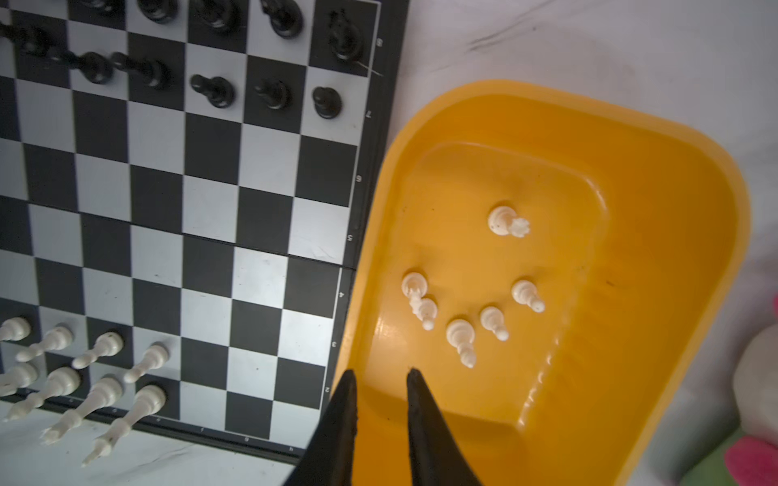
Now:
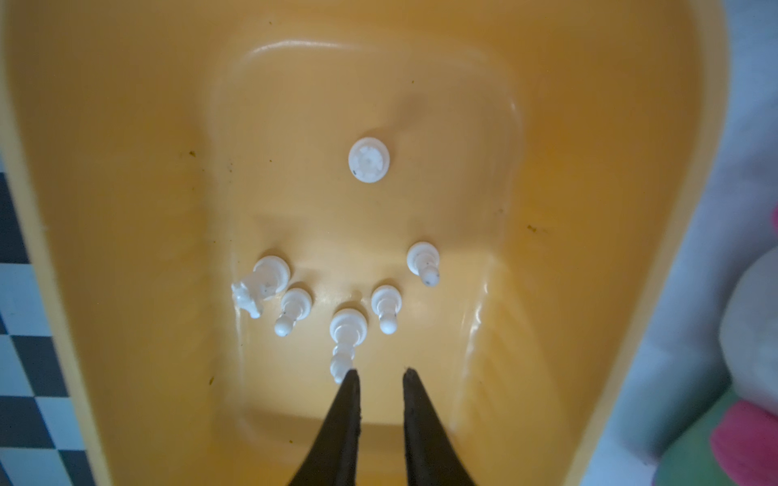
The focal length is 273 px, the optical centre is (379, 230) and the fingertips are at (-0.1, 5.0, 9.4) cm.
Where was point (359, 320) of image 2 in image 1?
[470, 329]
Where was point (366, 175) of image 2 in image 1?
[499, 230]
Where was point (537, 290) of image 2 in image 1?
[614, 327]
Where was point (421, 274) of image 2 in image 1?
[529, 302]
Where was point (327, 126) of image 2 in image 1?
[477, 194]
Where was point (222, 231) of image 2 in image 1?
[387, 250]
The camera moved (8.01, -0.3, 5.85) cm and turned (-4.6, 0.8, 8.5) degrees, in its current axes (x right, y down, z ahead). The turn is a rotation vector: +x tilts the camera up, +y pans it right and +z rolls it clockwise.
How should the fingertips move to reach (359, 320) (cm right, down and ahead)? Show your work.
In image 1: (470, 329)
Lens distortion: small
With the camera's turn undone = (470, 329) rotated by (4.6, -0.8, -8.5) degrees = (475, 291)
Disparity in x = 475 − 359 = 116 px
Pixels from centre = 475 − 379 = 96 px
Depth = (focal length × move right − pixels from centre × move ahead) ÷ disparity = (273 × 8.01 − 96 × 5.85) ÷ 116 = (2186.73 − 561.6) ÷ 116 = 1625.13 ÷ 116 = 14.0 cm
Right of the camera ≈ -1.0 cm
Down from the camera ≈ 4.4 cm
From the fingertips = (right, down, depth) − fingertips = (-1.0, 4.4, 14.0) − (-0.1, 5.0, 9.4) = (-0.9, -0.6, 4.6) cm
Would closing now pinch that exact spot? no
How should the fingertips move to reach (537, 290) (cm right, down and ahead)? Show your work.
In image 1: (614, 327)
Lens distortion: small
With the camera's turn undone = (614, 327) rotated by (4.6, -0.8, -8.5) degrees = (613, 268)
Disparity in x = 613 − 537 = 76 px
Pixels from centre = 613 − 379 = 234 px
Depth = (focal length × move right − pixels from centre × move ahead) ÷ disparity = (273 × 8.01 − 234 × 5.85) ÷ 76 = (2186.73 − 1368.9) ÷ 76 = 817.83 ÷ 76 = 10.8 cm
Right of the camera ≈ 6.3 cm
Down from the camera ≈ 2.2 cm
From the fingertips = (right, down, depth) − fingertips = (6.3, 2.2, 10.8) − (-0.1, 5.0, 9.4) = (6.4, -2.8, 1.4) cm
Would closing now pinch that exact spot? no
